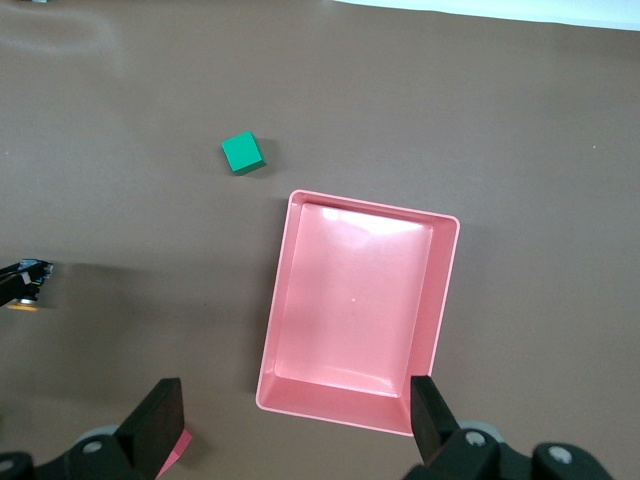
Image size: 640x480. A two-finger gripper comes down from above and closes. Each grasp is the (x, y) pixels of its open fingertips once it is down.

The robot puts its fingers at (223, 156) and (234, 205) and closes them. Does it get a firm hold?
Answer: No

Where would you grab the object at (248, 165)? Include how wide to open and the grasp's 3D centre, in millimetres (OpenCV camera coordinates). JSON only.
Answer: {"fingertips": [[226, 163], [267, 146]], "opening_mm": 71, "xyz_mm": [-121, -139, 621]}

